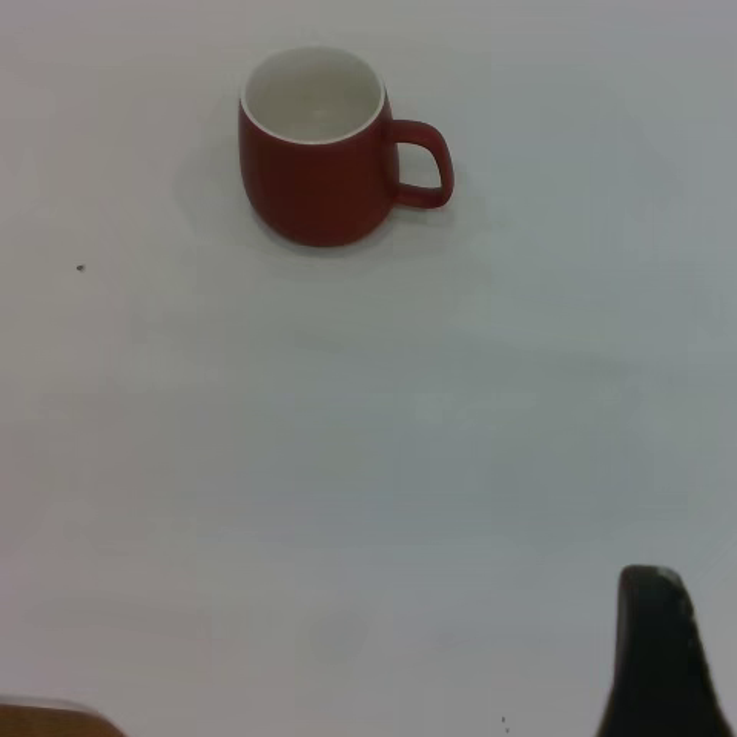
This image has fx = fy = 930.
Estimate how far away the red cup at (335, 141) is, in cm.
52.5
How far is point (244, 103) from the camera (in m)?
0.513
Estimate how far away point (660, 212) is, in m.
0.605
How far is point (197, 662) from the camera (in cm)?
44.5
